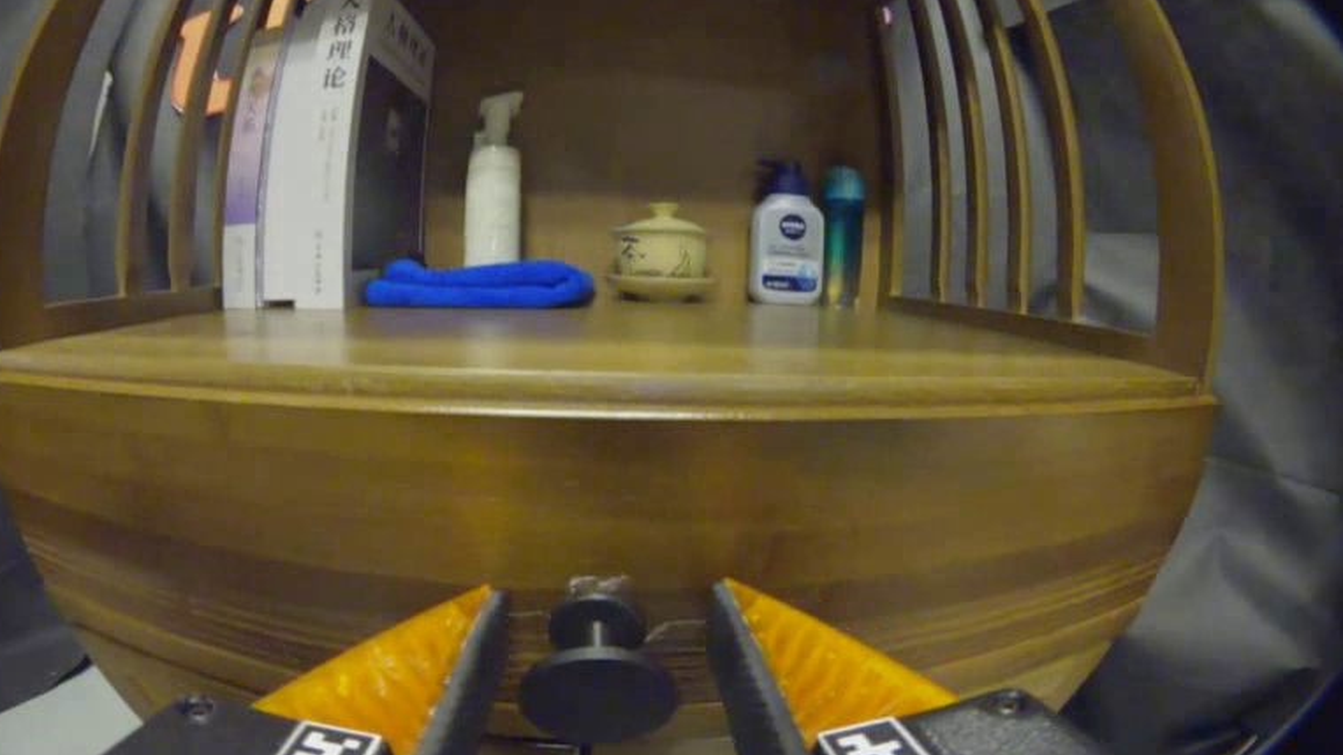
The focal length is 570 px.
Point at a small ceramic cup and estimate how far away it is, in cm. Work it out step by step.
Location: (659, 245)
Endpoints: (616, 240), (706, 240)
Span in the image = 706 − 616 = 90 px
Actual span ≈ 6.6 cm
Distance from the camera = focal length × actual span ÷ span in the image = 570 × 6.6 ÷ 90 = 41.8 cm
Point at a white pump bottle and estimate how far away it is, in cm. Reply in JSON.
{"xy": [495, 162], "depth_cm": 41.9}
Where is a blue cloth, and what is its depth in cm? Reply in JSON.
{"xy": [518, 285], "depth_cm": 33.8}
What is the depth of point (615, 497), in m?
0.139
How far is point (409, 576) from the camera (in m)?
0.142
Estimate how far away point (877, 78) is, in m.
0.431
